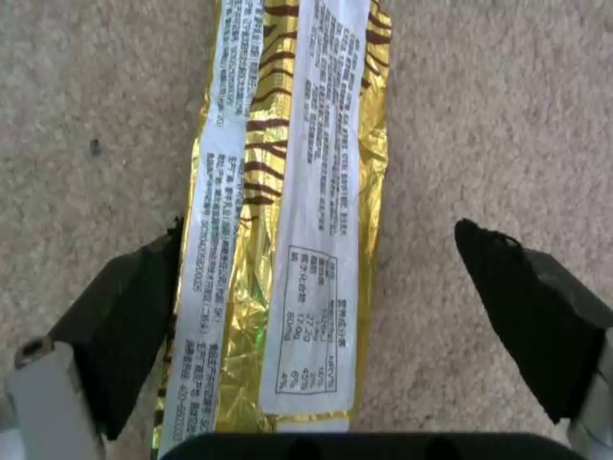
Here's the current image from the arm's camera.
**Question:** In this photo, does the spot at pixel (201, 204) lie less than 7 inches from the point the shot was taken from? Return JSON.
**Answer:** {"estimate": true}

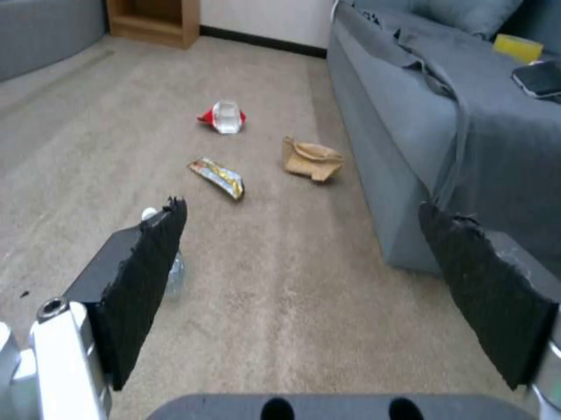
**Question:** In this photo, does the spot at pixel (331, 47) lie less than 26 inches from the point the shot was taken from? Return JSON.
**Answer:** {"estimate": false}

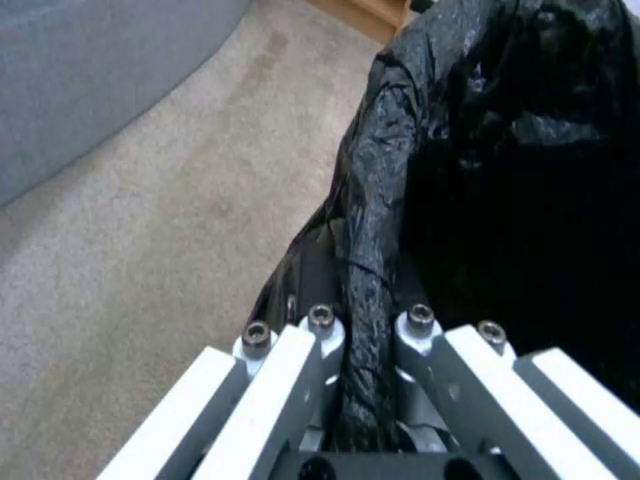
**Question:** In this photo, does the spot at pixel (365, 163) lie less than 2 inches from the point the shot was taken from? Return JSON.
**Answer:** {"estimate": false}

